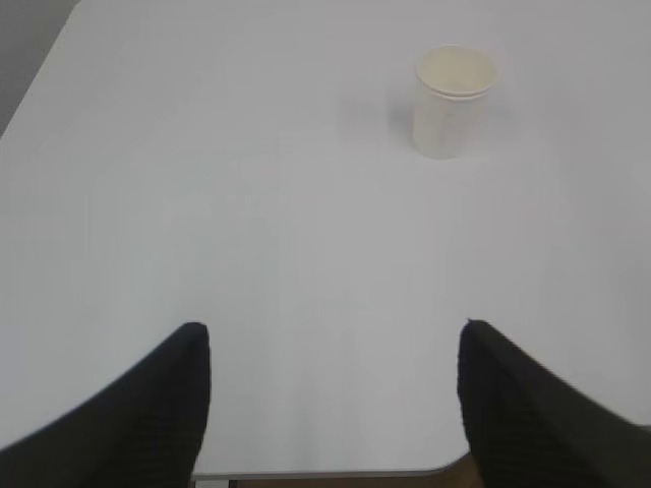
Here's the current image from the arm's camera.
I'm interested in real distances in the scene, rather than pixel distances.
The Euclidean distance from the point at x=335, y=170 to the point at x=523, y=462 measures 0.399 m.
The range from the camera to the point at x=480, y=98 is 0.419 m.
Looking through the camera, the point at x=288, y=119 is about 0.514 m away.
